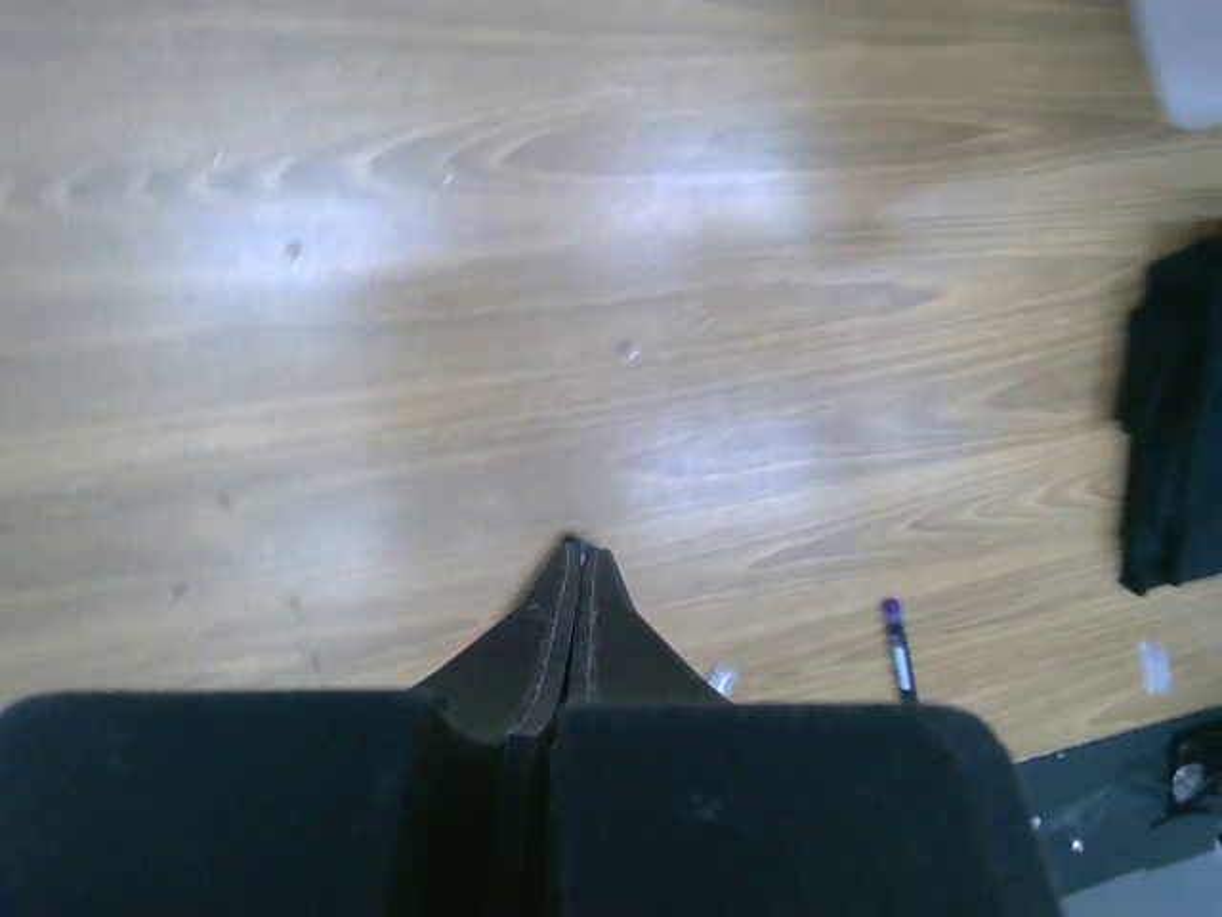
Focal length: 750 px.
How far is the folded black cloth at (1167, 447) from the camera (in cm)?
45.5
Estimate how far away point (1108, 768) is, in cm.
52.4
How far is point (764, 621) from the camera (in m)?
0.418
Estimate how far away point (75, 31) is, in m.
0.276
